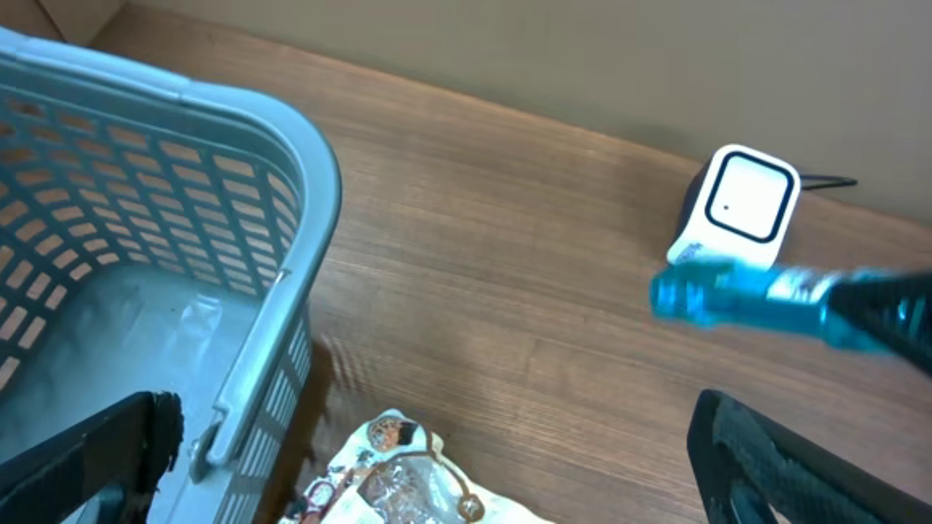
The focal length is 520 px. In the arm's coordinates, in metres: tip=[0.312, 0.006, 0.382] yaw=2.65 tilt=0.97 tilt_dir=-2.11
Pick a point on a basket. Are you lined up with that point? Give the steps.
Basket: at (126, 186)
Where the gripper would land, going straight down: (397, 503)
Error right in the picture ≈ -0.205 m
Error up in the picture ≈ 0.196 m
Picture right, in the arm's axes = (cos(yaw), sin(yaw)) = (cos(2.65), sin(2.65)) = (-0.882, 0.472)
Picture up, in the arm's axes = (-sin(yaw), cos(yaw)) = (-0.472, -0.882)
Move = error right × picture right + error up × picture up = -0.205 × (-0.882, 0.472) + 0.196 × (-0.472, -0.882) = (0.088, -0.270) m
Goal = tip + move = (0.312, 0.006) + (0.088, -0.270) = (0.400, -0.264) m
Distance to move = √(0.088² + (-0.270)²) = 0.284 m
Lined up (within 0.02 m)? 0.284 ≥ 0.02, so no
